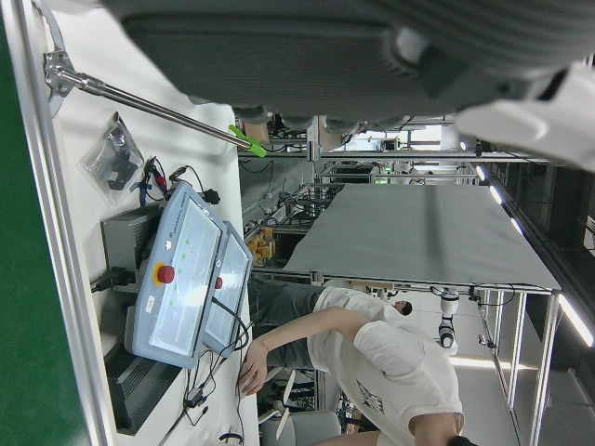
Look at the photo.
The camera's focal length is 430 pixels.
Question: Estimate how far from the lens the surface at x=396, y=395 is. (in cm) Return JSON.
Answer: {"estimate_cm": 123.1}

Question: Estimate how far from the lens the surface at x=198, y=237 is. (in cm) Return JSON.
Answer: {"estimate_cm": 82.7}

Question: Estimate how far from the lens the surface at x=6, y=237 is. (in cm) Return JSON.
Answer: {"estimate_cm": 23.1}

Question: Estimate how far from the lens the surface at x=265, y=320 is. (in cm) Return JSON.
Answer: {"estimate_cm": 156.2}

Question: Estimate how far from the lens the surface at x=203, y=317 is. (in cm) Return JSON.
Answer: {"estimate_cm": 84.4}

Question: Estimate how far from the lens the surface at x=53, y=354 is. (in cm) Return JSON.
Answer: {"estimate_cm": 26.4}

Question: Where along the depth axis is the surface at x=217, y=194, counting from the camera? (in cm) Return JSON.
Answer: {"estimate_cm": 102.8}

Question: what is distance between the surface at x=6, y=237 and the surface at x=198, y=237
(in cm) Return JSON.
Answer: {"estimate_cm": 59.7}

